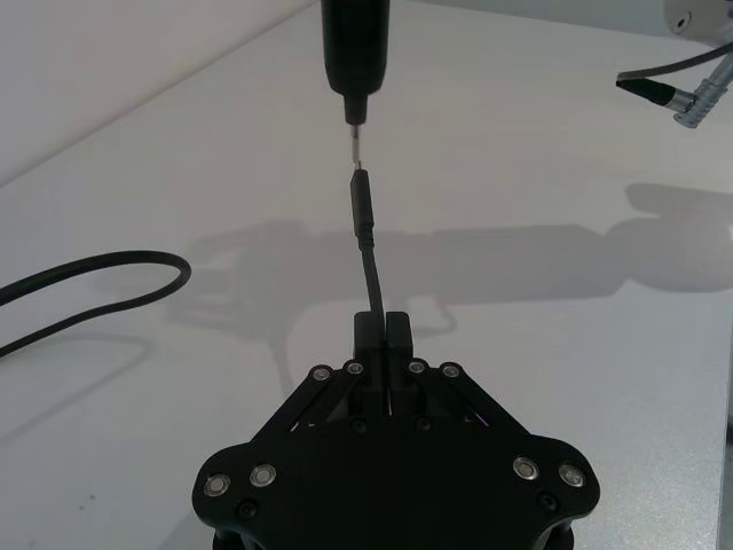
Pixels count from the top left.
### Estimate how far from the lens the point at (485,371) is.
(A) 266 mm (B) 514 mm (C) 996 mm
A

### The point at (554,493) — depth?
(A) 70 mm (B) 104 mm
B

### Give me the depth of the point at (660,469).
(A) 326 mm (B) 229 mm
B

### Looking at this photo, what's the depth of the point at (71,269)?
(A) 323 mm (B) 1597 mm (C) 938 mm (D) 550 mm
A

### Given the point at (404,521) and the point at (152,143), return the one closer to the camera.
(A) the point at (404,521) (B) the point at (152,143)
A

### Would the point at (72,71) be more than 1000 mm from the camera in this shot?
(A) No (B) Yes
A

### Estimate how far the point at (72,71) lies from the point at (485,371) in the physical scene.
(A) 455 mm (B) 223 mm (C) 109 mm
A

